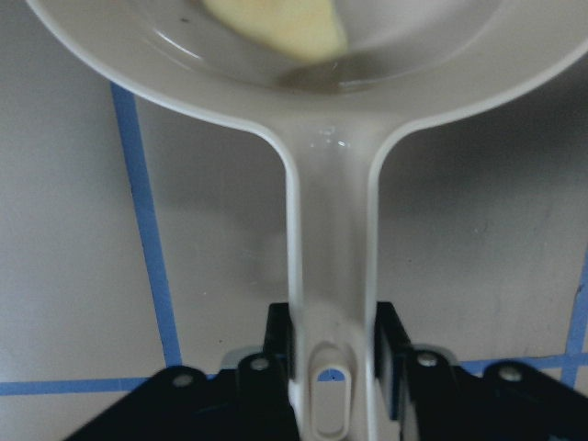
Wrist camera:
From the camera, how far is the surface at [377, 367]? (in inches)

5.7

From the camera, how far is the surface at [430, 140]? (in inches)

8.2

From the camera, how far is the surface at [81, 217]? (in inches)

8.6

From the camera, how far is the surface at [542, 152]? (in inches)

8.3

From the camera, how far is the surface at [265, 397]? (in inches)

3.6

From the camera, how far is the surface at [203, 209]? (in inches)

8.5

